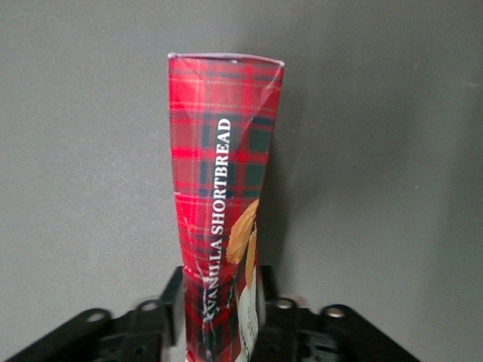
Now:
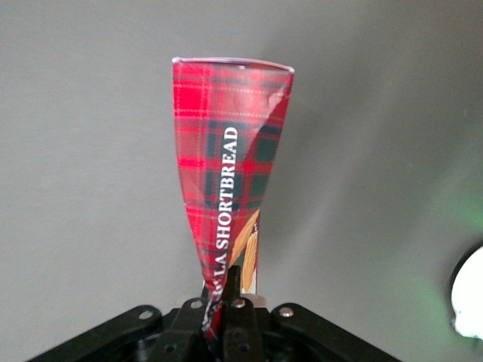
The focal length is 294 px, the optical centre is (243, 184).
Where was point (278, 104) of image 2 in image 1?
moved
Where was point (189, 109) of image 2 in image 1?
moved
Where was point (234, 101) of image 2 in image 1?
moved
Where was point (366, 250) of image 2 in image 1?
[437, 255]
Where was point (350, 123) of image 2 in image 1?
[331, 47]
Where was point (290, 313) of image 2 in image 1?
on the gripper
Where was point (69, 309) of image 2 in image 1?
out of view
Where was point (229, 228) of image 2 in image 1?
moved
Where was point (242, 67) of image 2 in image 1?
moved
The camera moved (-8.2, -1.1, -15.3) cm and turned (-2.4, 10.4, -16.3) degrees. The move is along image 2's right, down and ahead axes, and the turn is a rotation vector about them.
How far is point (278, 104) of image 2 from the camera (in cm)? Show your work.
Same point in image 1: it moved, so can't triangulate
Depth ≈ 10.2 cm
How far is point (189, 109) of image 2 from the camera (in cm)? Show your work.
Same point in image 1: it moved, so can't triangulate
Depth ≈ 10.3 cm
